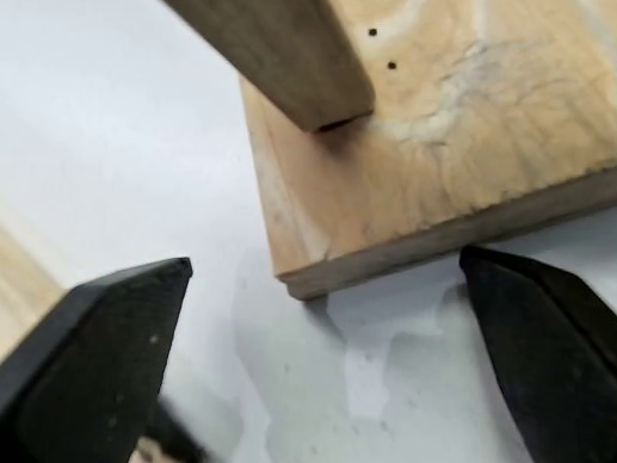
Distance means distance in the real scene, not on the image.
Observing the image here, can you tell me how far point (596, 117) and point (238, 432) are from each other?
11.9cm

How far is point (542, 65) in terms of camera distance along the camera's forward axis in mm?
86

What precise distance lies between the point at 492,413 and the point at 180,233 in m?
0.11

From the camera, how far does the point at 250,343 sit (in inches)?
4.49

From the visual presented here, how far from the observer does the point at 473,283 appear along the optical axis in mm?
82

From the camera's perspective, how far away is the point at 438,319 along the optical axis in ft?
0.33

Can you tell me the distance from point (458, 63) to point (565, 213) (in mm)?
46

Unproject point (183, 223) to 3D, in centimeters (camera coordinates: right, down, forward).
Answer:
(-4.7, -0.3, 13.4)

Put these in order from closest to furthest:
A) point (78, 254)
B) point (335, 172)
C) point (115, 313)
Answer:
1. point (115, 313)
2. point (335, 172)
3. point (78, 254)

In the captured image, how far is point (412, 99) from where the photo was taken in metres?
0.09

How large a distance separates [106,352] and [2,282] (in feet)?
0.32

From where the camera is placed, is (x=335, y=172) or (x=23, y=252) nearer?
(x=335, y=172)

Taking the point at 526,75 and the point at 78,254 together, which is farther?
the point at 78,254

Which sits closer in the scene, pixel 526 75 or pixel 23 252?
pixel 526 75

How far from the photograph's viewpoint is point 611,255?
93mm

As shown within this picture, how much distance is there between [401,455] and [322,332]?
0.04m

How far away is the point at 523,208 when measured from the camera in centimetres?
8.5

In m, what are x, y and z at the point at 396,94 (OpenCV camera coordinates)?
(0.023, -0.035, 0.096)

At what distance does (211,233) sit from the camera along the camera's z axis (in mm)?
129

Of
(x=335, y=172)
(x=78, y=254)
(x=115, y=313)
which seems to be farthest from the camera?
(x=78, y=254)

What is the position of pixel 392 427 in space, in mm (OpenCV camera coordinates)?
(22, 53, 95)

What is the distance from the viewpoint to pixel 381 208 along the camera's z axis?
0.290 feet

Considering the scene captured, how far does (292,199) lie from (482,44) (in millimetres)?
61
